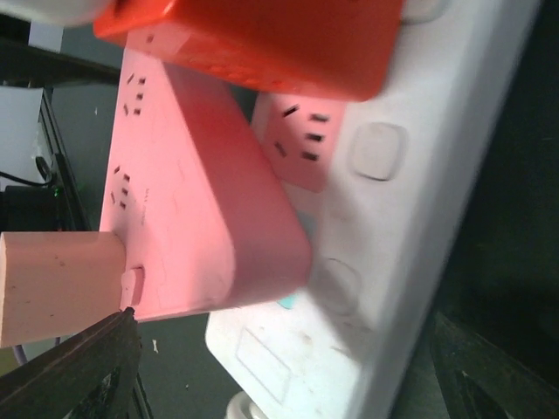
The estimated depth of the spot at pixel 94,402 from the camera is 0.085 metres.
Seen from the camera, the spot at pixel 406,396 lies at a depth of 0.118 metres.
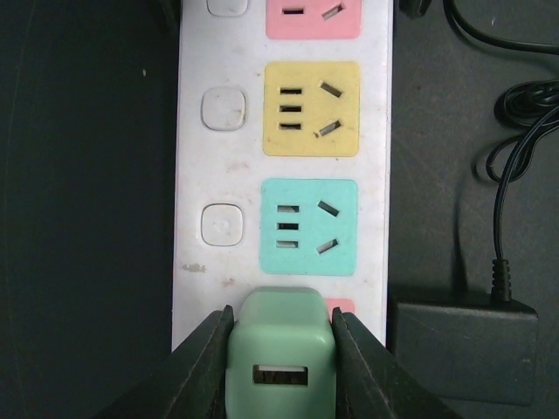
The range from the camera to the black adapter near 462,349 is 0.123 metres.
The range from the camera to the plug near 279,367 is 0.079 metres.
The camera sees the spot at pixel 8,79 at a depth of 0.161 metres.
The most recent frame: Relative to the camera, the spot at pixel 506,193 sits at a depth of 0.146 metres.
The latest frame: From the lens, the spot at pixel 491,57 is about 0.146 metres away.
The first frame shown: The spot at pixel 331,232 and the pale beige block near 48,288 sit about 0.123 metres from each other.
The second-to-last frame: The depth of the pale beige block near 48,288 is 0.144 metres.
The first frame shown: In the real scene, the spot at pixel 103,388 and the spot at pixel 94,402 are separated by 0.004 metres, point to point.
